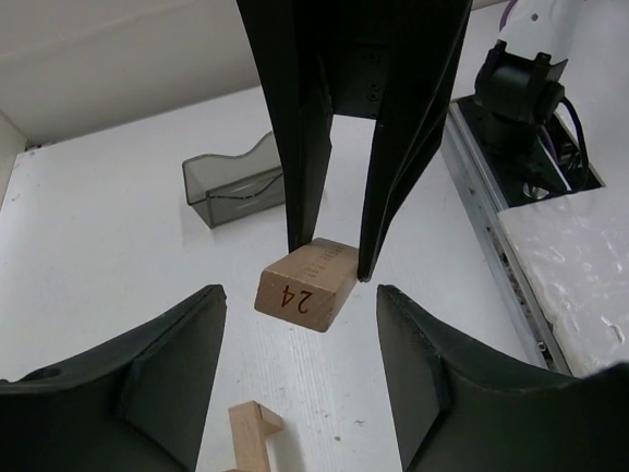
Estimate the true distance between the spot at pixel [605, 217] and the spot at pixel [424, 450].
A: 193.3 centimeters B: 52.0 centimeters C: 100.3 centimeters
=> B
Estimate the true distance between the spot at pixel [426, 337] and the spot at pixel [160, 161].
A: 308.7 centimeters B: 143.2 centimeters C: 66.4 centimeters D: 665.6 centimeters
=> C
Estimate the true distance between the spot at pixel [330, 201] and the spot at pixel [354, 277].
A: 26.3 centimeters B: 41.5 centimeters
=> B
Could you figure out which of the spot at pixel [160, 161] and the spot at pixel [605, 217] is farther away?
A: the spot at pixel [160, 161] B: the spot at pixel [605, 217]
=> A
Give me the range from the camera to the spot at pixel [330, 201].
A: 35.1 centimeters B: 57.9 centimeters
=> B
